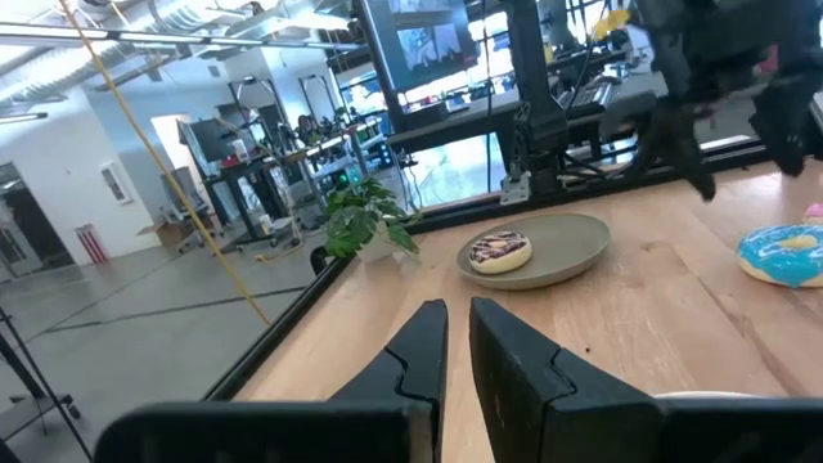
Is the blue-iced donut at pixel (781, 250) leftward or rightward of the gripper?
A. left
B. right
B
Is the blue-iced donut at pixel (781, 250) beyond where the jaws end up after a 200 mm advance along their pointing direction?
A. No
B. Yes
B
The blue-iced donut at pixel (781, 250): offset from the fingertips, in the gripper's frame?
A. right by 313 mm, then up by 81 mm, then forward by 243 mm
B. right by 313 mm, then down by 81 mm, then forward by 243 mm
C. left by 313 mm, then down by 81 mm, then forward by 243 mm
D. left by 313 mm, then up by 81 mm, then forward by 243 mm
B
